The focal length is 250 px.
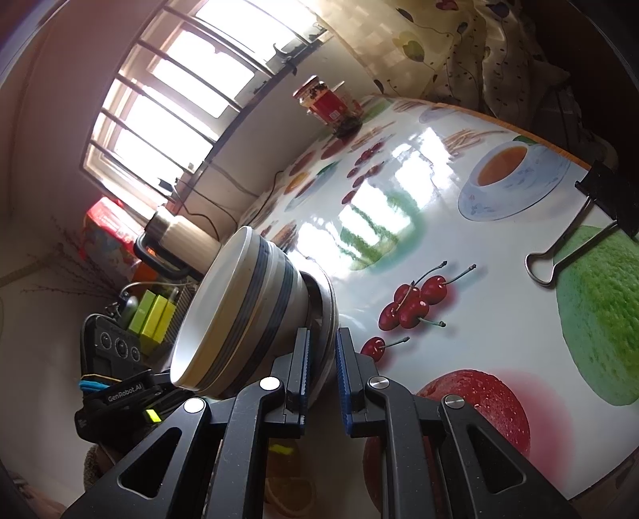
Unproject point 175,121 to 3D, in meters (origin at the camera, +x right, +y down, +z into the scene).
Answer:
(-0.463, -0.484, 0.585)

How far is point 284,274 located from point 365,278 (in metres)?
0.081

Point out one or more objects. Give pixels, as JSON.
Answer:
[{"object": "barred window", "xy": [176, 80]}, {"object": "black binder clip", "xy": [579, 224]}]

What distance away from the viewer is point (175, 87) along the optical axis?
1.781ft

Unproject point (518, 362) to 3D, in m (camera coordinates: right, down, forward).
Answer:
(0.086, 0.039, 0.074)

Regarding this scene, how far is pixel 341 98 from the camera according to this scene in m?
0.420

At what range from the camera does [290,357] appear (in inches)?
3.89

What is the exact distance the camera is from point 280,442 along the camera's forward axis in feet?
0.483

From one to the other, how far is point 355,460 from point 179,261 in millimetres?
637

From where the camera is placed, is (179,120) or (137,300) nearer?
(179,120)

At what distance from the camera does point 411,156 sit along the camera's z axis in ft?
0.725

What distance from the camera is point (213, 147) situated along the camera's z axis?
64.7cm

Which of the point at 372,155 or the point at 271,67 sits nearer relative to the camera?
the point at 372,155

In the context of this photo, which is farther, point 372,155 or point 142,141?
point 142,141

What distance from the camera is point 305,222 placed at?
0.327 metres

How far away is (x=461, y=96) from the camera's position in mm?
333

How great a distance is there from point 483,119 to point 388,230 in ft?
0.506

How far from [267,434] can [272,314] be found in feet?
0.186
